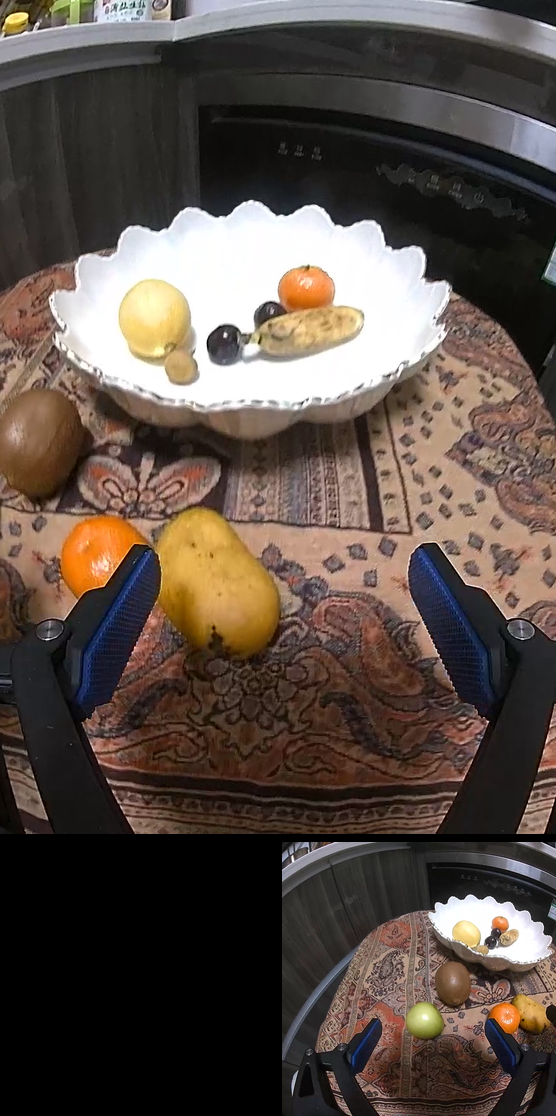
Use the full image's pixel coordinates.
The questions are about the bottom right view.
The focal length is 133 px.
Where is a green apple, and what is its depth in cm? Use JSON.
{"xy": [424, 1020], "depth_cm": 14.9}
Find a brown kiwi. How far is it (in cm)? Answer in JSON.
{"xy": [453, 983], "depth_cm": 17.1}
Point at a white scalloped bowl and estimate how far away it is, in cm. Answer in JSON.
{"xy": [531, 948], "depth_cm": 24.0}
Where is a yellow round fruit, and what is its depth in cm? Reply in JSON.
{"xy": [466, 933], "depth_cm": 23.6}
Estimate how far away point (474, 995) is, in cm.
20.9
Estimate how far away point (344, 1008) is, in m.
0.207
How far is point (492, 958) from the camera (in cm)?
17.1
